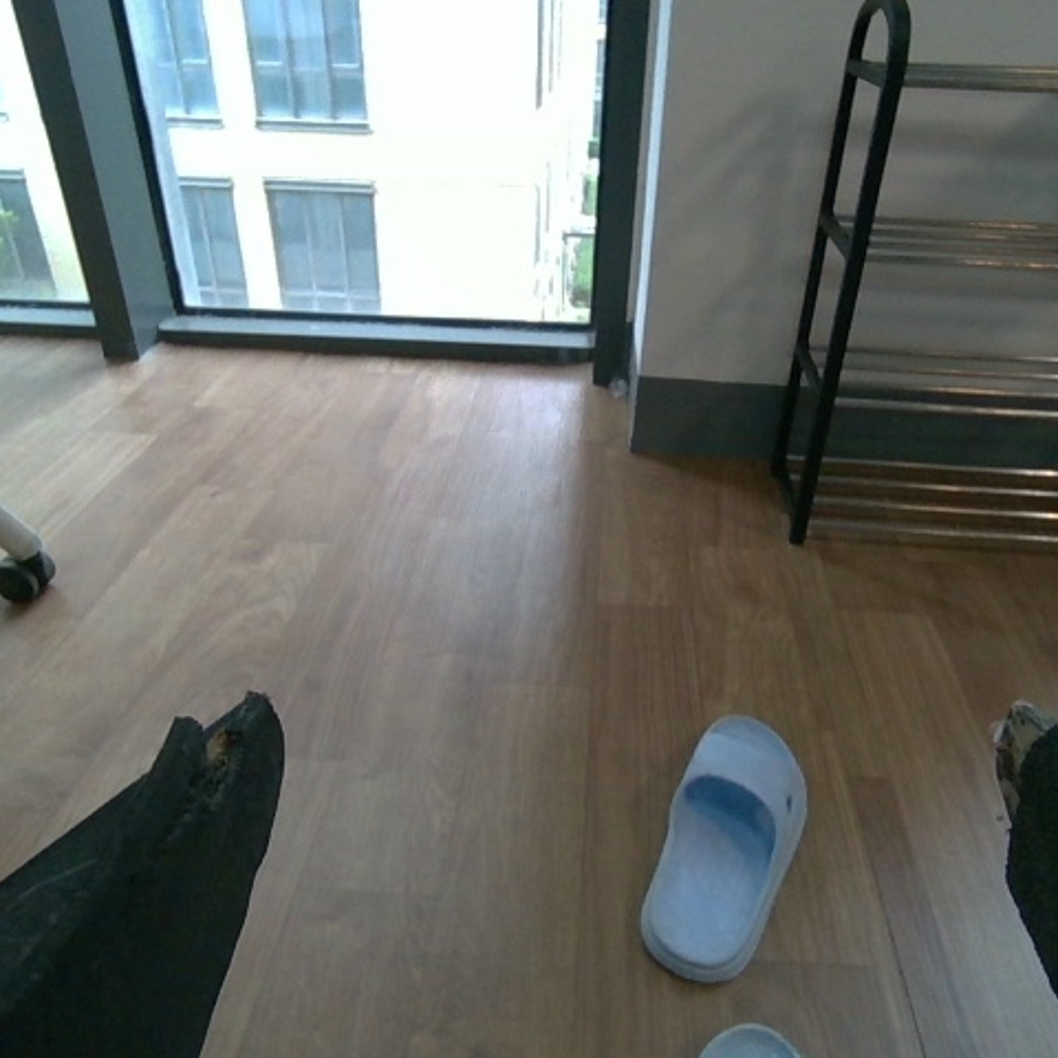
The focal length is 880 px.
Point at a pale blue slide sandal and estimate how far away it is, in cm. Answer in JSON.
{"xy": [741, 794], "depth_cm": 67.3}
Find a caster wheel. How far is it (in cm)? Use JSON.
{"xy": [20, 583], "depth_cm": 96.3}
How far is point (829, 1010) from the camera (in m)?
0.589
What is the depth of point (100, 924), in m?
0.066
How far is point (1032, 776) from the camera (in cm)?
9.1
